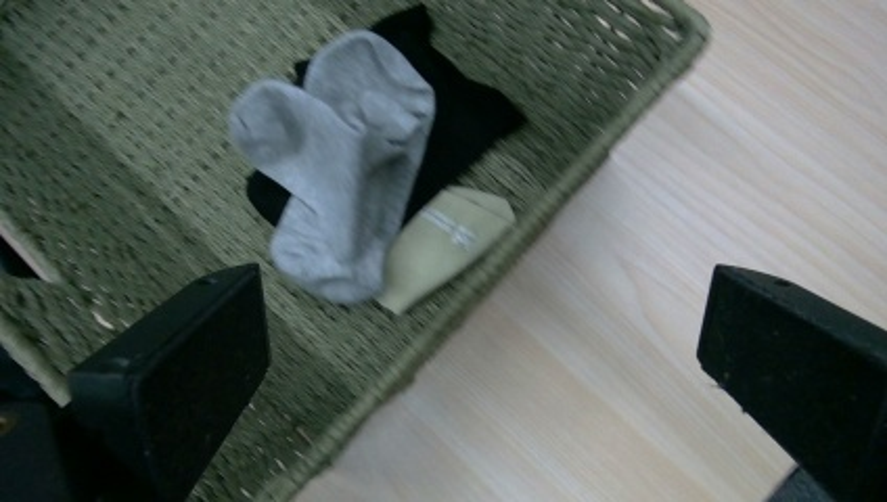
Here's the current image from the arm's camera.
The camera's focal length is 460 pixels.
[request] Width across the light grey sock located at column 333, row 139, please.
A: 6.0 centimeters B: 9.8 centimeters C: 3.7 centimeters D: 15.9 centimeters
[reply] B: 9.8 centimeters
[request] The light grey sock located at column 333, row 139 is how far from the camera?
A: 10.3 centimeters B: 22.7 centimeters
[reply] B: 22.7 centimeters
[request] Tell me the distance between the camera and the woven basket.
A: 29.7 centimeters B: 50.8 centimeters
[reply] A: 29.7 centimeters
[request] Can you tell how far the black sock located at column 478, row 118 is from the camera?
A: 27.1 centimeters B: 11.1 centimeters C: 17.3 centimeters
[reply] A: 27.1 centimeters
